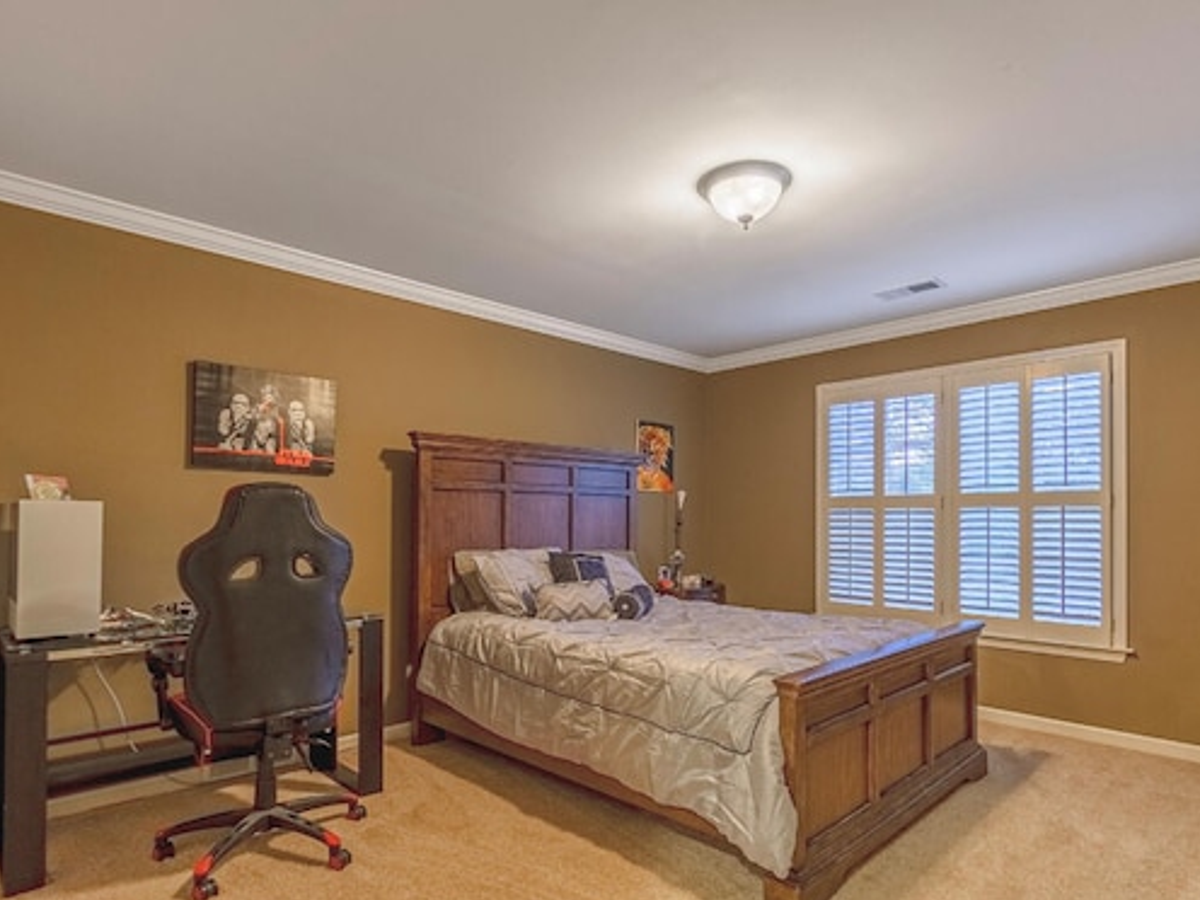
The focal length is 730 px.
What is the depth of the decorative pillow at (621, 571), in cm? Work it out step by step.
Endpoints: (611, 550), (623, 591)
Real size: about 25.3 cm
Size in pixels = sqrt((623 - 611)^2 + (591 - 550)^2) = 43 px
Distance = focal length * real size / size in pixels = 730 * 25.3 / 43 = 429.5 cm
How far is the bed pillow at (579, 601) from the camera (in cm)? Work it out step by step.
Endpoints: (535, 605), (612, 600)
Real size: about 39.7 cm
Size in pixels = sqrt((612 - 535)^2 + (605 - 600)^2) = 77 px
Distance = focal length * real size / size in pixels = 730 * 39.7 / 77 = 376.4 cm
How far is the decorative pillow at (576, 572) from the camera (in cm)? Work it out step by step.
Endpoints: (547, 565), (611, 579)
Real size: about 36.8 cm
Size in pixels = sqrt((611 - 547)^2 + (579 - 565)^2) = 66 px
Distance = focal length * real size / size in pixels = 730 * 36.8 / 66 = 407.0 cm
